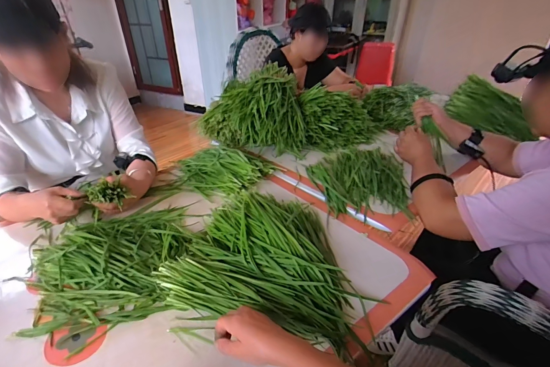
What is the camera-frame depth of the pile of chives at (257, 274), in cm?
61.2
